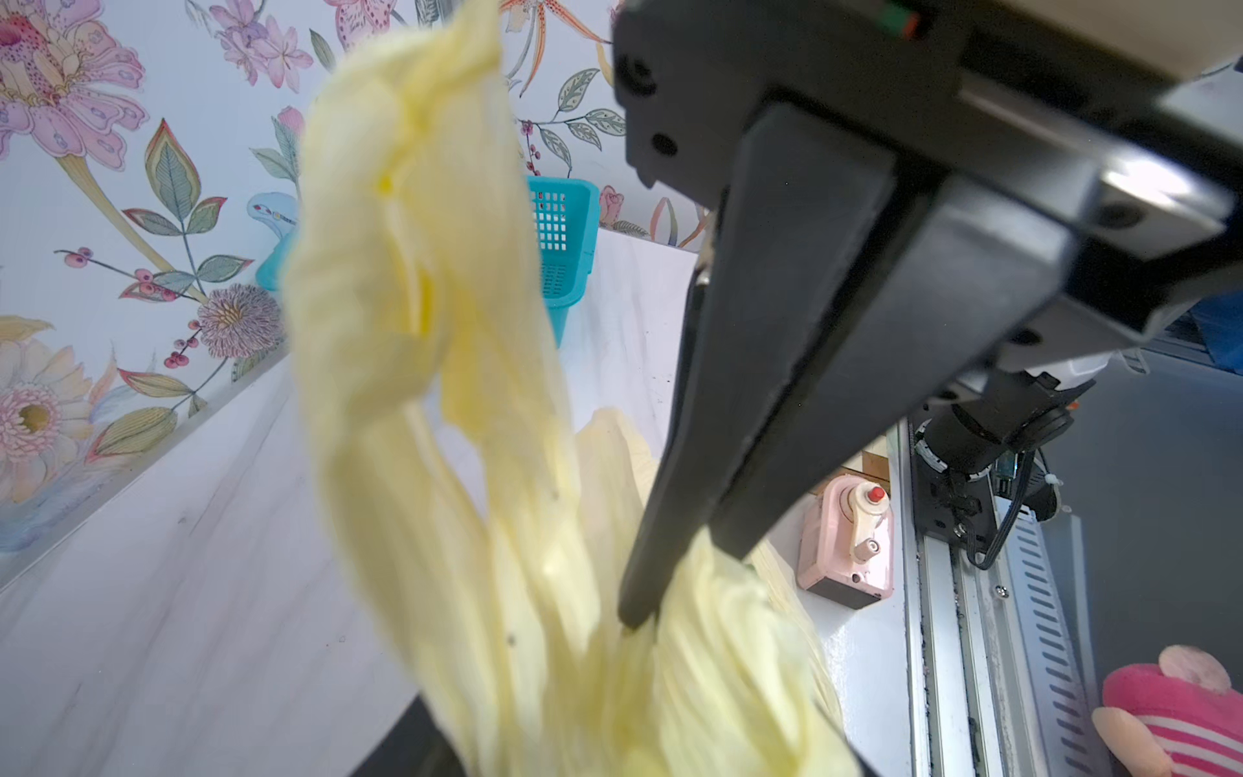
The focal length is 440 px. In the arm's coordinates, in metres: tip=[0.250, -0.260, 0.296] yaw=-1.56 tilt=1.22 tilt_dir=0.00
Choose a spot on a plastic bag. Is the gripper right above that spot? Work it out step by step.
Plastic bag: pixel (472, 616)
Spot straight below the gripper: (604, 754)
Error right in the image ~ -0.023 m
Error up in the image ~ -0.007 m (as if seen from straight overhead; perspective puts the point's pixel above the landing spot)
Image right, in the arm's axes = (cos(yaw), sin(yaw)) = (cos(-1.56), sin(-1.56)) = (0.011, -1.000)
Image up, in the arm's axes = (-sin(yaw), cos(yaw)) = (1.000, 0.011)
Move = error right * image right + error up * image up = -0.023 * (0.011, -1.000) + (-0.007) * (1.000, 0.011) = (-0.007, 0.023) m
Goal = tip + move = (0.250, -0.260) + (-0.007, 0.023) = (0.243, -0.237) m
Distance to move = sqrt((-0.007)**2 + 0.023**2) = 0.024 m
Lined up (within 0.02 m)? 0.024 >= 0.02, so no
